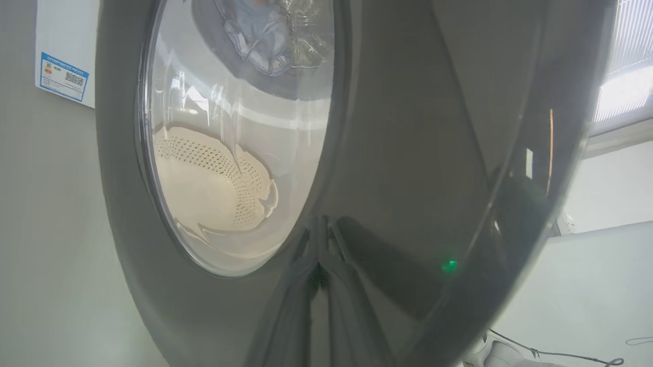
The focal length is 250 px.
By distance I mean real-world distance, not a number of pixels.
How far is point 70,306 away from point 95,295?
0.040 m

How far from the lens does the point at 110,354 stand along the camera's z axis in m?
0.441

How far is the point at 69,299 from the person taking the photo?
0.430 metres

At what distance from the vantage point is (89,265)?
47.0 cm

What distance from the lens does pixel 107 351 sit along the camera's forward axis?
17.32 inches

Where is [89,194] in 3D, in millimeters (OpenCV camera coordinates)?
(-516, -3, 510)

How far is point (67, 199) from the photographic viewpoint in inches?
18.88

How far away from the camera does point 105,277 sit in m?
0.482

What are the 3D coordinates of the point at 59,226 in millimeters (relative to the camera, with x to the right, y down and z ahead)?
(-528, 59, 457)

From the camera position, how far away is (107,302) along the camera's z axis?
1.541ft

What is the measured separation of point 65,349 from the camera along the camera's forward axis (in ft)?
1.308

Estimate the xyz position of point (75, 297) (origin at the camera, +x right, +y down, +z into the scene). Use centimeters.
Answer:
(-47.5, 19.1, 43.7)

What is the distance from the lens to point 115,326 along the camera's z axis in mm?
464
